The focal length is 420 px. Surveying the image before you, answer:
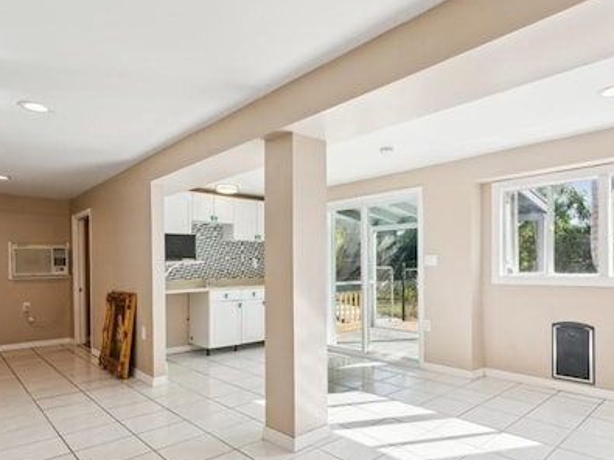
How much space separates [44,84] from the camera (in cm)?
274

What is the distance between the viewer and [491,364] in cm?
411

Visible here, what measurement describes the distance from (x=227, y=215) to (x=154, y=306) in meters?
2.08

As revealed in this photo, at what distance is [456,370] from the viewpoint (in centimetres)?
419

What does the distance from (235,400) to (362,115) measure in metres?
2.73

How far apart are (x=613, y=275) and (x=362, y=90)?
2904mm

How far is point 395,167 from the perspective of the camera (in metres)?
4.68

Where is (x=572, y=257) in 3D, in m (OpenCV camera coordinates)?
(2.52, 0.26, 3.66)

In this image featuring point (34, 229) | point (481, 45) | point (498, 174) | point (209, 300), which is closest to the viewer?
point (481, 45)

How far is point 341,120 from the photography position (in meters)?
2.48

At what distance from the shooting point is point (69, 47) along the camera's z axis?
229 centimetres

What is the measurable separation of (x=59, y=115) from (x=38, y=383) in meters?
2.92

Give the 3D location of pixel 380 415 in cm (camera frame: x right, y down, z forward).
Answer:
(60, 150, 319)

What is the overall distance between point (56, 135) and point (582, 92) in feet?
13.0

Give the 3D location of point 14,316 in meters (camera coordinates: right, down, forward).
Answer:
(-4.23, 1.30, 6.56)

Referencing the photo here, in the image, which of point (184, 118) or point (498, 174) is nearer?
point (184, 118)

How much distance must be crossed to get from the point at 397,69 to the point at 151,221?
3.21 meters

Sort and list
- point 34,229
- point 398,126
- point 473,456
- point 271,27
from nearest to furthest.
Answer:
1. point 271,27
2. point 473,456
3. point 398,126
4. point 34,229

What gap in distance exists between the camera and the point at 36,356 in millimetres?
5948

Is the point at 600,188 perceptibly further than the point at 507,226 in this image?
No

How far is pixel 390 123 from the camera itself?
2.49 m

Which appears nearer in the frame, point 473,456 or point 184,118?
point 473,456

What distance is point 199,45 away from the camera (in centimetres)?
221
